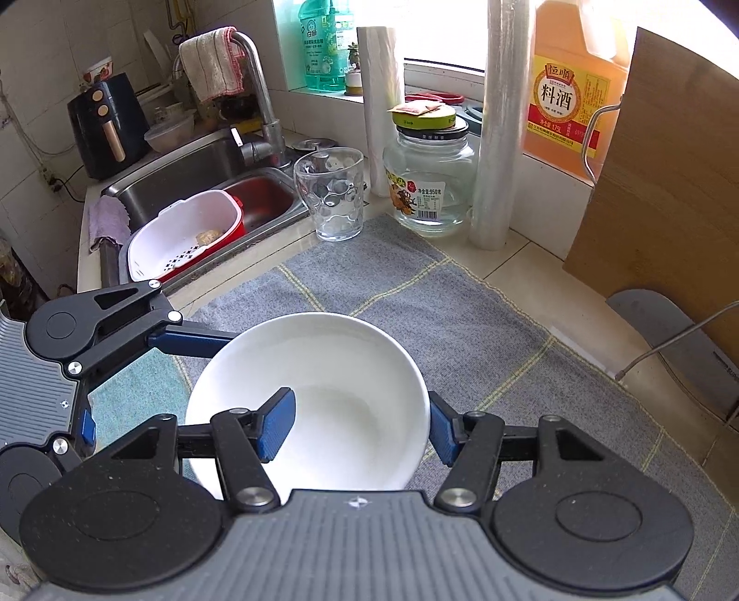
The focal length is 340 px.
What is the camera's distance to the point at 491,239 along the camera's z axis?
1.247ft

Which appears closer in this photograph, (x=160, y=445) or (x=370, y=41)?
(x=160, y=445)

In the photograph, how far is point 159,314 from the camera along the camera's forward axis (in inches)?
6.28

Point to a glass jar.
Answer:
(430,185)

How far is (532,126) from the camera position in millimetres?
310

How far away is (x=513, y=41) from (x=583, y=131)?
0.121 meters

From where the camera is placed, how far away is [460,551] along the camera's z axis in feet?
0.134

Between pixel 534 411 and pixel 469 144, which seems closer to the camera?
pixel 534 411

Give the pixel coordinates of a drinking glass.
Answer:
[330,194]

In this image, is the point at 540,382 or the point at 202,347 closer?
the point at 202,347

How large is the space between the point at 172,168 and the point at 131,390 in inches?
29.50

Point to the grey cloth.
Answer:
[462,324]

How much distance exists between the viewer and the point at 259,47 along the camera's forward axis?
612mm

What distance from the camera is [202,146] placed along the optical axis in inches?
32.06

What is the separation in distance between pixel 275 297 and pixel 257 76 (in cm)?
41.3

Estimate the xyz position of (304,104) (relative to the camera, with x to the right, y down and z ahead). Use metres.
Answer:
(-0.116, -0.458, 0.637)

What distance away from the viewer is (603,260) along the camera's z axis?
0.247 metres

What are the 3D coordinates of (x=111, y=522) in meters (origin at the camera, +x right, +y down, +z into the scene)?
(-0.041, 0.035, 0.039)

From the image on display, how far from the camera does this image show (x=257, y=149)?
55.7 cm

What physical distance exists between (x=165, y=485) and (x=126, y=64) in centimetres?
163.8
